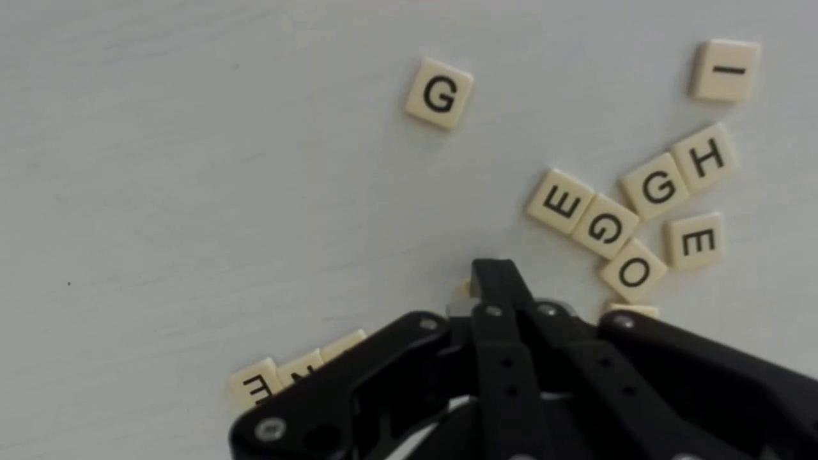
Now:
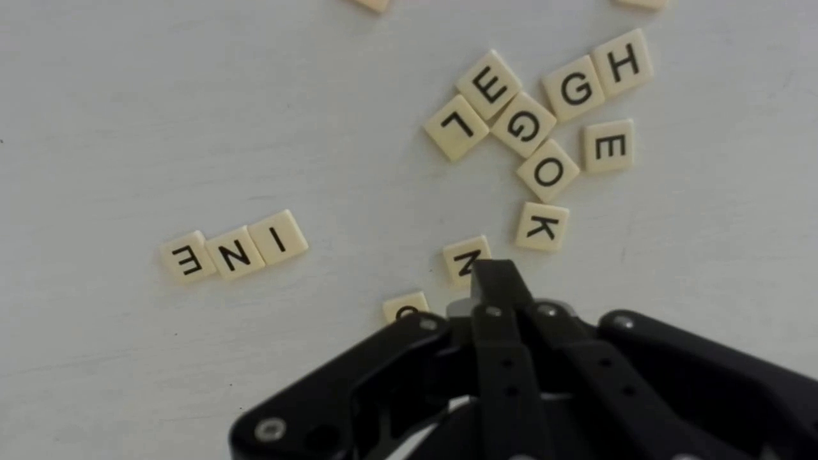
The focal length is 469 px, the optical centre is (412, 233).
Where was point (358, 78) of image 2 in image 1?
[429, 194]
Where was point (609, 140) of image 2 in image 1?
[697, 236]
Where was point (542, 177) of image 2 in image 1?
[627, 278]
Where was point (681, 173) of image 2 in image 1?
[776, 262]
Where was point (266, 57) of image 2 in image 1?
[334, 181]
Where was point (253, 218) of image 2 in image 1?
[324, 339]
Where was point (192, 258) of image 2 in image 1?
[263, 387]
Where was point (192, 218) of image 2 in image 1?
[261, 344]
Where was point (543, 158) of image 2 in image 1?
[628, 259]
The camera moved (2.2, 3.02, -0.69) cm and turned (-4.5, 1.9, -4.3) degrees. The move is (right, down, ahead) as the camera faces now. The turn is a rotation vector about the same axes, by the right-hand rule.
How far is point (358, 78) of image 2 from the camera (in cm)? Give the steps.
In image 1: (429, 194)
Lens distortion: small
With the camera's turn undone = (429, 194) rotated by (4.5, -1.9, 4.3) degrees = (418, 157)
Disparity in y = 157 - 78 = 79 px
Pixels from centre = 157 - 233 = -76 px
Depth = (focal length · move down - pixels from centre · move ahead) / disparity = (469 · 3.02 - (-76) · (-0.69)) / 79 = (1416.38 - 52.44) / 79 = 1363.94 / 79 = 17.3 cm
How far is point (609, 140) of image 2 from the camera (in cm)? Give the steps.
In image 1: (697, 236)
Lens distortion: small
With the camera's turn undone = (697, 236) rotated by (4.5, -1.9, 4.3) degrees = (677, 220)
Disparity in y = 220 - 140 = 80 px
Pixels from centre = 220 - 233 = -13 px
Depth = (focal length · move down - pixels from centre · move ahead) / disparity = (469 · 3.02 - (-13) · (-0.69)) / 80 = (1416.38 - 8.97) / 80 = 1407.41 / 80 = 17.6 cm
